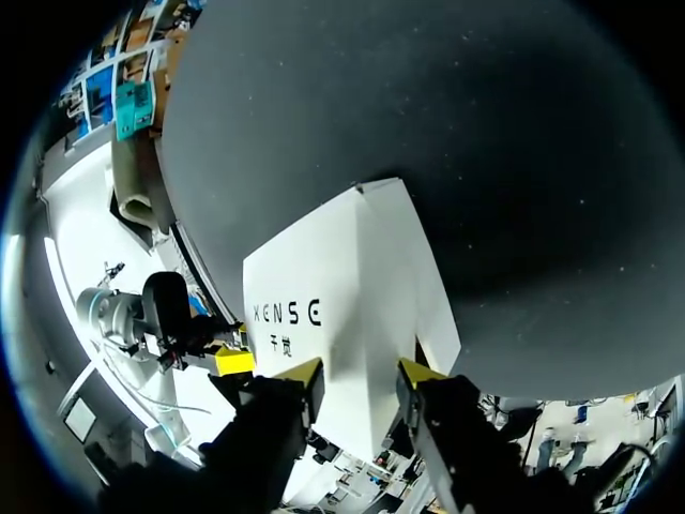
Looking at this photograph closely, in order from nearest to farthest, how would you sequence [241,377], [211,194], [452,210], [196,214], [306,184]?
[452,210], [306,184], [211,194], [196,214], [241,377]

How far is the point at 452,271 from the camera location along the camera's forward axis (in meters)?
0.140

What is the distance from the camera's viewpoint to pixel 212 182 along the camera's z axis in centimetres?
28.2

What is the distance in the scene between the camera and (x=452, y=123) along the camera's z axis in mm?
91

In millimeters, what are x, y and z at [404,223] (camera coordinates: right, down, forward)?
(27, -28, 122)

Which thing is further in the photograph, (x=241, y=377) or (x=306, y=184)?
(x=241, y=377)

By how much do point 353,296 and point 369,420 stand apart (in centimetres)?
6.7

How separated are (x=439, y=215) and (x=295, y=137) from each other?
127mm

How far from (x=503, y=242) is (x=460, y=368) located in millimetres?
130

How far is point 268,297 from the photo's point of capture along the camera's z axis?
177mm

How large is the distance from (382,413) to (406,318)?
55 mm

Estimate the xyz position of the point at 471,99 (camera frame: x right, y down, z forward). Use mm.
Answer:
(58, -88, 77)

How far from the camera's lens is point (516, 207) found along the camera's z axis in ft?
0.309

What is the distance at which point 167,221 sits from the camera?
4.181 ft

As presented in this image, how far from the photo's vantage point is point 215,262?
1.549 feet

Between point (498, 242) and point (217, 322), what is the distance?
32.1 centimetres

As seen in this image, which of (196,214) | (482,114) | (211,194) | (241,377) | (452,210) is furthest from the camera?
(241,377)

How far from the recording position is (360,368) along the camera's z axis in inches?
4.04

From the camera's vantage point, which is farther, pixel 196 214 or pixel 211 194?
pixel 196 214

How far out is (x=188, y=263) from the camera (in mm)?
1034

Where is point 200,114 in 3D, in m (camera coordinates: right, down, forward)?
(-0.239, -0.243, 0.213)

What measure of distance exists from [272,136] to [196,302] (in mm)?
1650

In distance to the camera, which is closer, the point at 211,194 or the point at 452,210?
the point at 452,210
